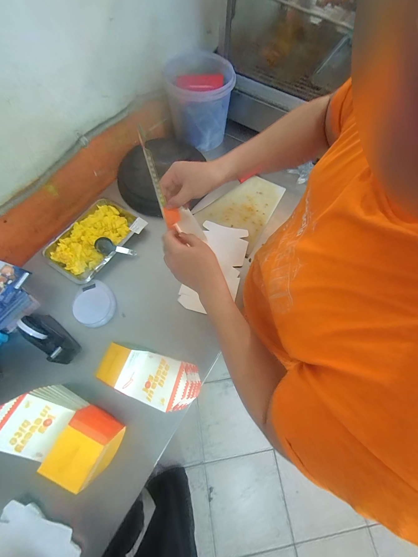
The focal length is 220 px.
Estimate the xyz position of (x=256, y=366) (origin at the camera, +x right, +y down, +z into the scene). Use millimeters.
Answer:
(76, 142, 349)

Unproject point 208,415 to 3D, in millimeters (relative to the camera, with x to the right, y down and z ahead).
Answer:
(-5, 805, 1280)

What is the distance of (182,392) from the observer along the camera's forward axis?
48.6 cm

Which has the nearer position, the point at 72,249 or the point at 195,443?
the point at 72,249

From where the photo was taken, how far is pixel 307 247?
264 mm

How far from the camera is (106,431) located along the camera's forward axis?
494mm

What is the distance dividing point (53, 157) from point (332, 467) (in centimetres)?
93.4

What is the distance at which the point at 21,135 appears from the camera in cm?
59.2

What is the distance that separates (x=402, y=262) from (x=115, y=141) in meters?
0.95

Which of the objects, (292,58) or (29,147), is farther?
(292,58)

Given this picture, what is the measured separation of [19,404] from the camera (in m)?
0.46

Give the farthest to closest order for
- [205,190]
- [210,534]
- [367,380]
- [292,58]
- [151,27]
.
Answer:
1. [210,534]
2. [292,58]
3. [151,27]
4. [205,190]
5. [367,380]

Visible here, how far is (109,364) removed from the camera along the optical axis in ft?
1.78

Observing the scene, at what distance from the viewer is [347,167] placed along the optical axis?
9.57 inches

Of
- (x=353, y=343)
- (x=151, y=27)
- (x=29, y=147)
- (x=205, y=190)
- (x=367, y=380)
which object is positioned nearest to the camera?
(x=367, y=380)

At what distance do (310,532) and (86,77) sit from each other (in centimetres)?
213.7

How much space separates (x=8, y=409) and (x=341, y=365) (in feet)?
2.04

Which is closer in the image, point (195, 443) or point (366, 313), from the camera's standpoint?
point (366, 313)

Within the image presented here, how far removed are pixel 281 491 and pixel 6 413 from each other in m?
1.41

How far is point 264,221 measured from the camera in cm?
79.4

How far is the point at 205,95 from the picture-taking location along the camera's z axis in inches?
28.89

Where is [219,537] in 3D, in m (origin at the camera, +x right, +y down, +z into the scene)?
(0.053, 1.321, 1.108)

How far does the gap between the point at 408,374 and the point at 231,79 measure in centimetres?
94.9
